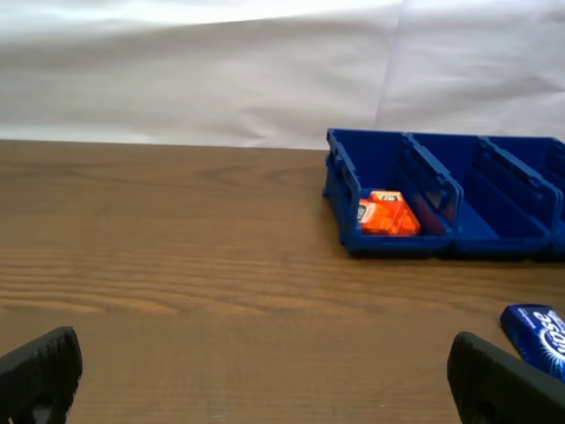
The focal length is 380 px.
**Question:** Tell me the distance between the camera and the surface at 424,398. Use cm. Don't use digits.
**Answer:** Twenty-seven centimetres.

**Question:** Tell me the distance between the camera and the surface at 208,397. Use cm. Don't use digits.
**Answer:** Twenty-five centimetres.

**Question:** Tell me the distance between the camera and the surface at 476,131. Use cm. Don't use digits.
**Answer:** Sixty-two centimetres.

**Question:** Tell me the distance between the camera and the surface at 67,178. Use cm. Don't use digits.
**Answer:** Forty-seven centimetres.

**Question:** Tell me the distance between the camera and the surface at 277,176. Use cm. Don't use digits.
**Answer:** Fifty-three centimetres.

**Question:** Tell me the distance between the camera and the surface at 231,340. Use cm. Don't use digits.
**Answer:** Twenty-nine centimetres.

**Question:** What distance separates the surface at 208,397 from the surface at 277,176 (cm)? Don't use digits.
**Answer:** Thirty-three centimetres.

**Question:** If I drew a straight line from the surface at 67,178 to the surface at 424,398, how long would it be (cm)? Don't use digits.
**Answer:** Forty-six centimetres.

